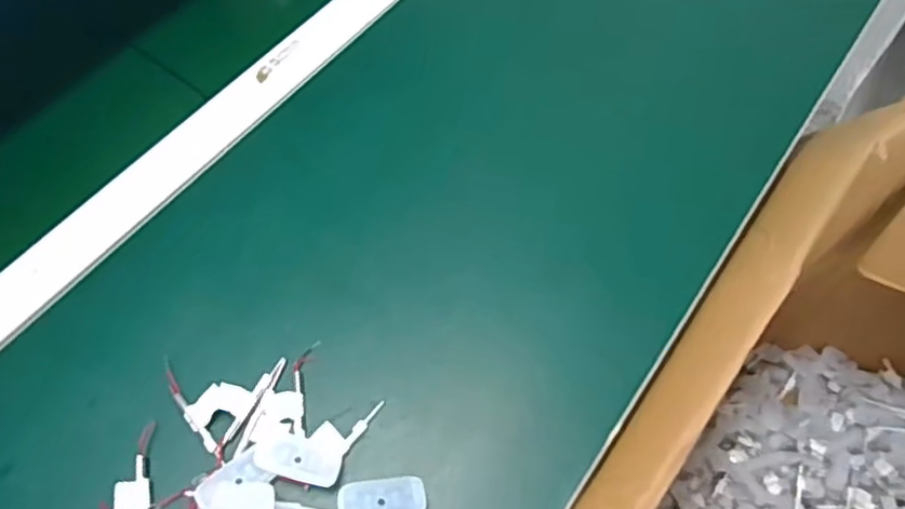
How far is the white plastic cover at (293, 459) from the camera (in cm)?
36.6
